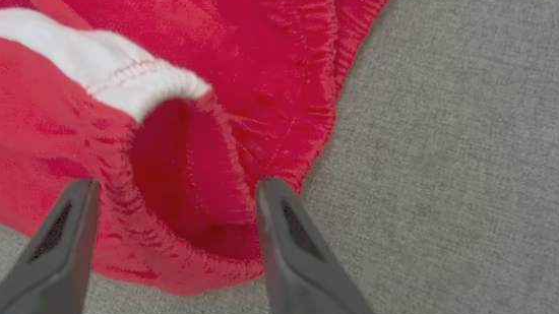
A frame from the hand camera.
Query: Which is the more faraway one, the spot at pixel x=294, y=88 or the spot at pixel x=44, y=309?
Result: the spot at pixel x=294, y=88
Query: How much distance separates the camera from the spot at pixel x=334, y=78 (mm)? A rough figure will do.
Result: 153 millimeters
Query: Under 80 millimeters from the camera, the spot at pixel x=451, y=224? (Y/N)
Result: N
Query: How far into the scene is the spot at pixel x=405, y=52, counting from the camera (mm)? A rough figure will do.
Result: 169 millimeters
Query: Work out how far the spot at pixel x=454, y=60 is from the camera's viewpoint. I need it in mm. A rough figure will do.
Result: 167 millimeters
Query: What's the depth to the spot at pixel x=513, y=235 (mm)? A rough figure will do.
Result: 149 millimeters
